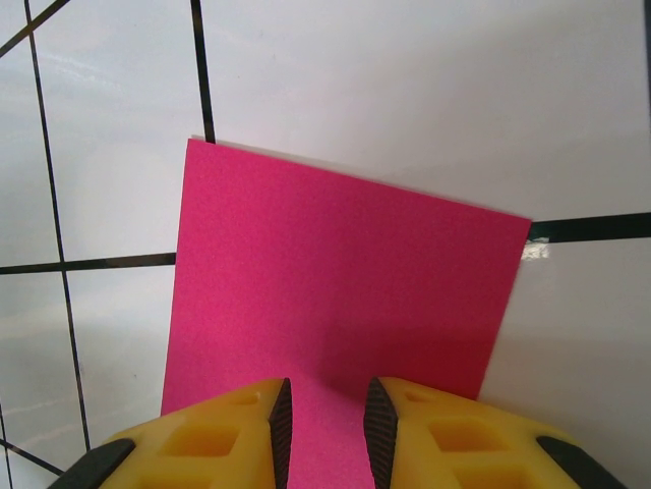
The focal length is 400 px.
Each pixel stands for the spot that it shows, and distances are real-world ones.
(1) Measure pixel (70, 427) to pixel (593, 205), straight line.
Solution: 8.6 inches
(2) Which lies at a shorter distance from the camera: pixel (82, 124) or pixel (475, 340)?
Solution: pixel (475, 340)
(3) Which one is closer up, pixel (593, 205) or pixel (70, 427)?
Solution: pixel (593, 205)
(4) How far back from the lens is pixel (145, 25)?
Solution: 4.9 inches
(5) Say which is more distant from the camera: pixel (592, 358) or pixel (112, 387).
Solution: pixel (112, 387)
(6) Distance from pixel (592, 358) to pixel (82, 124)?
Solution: 6.8 inches
